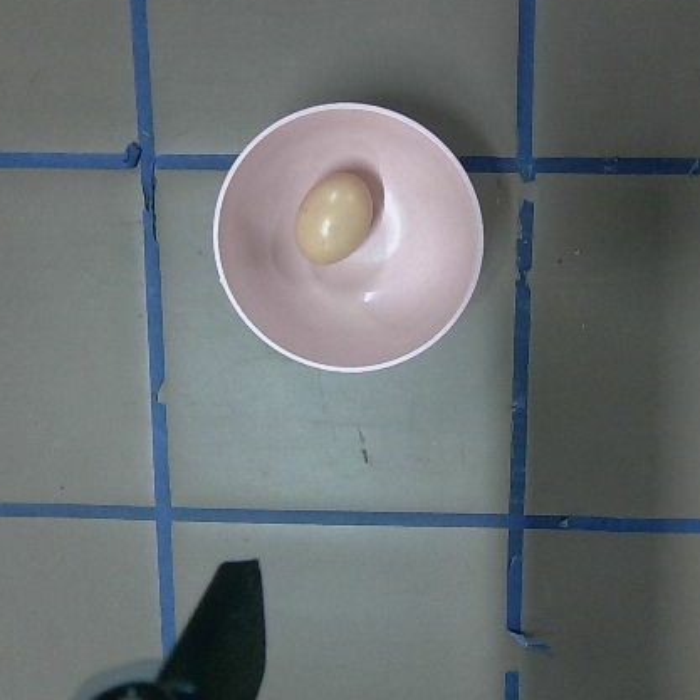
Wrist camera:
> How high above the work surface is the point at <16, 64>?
0.0 centimeters
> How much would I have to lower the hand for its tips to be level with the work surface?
34.3 centimeters
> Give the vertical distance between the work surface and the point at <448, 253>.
4.4 centimeters
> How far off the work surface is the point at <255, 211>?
3.4 centimeters
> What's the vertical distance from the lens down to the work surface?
49.1 centimeters
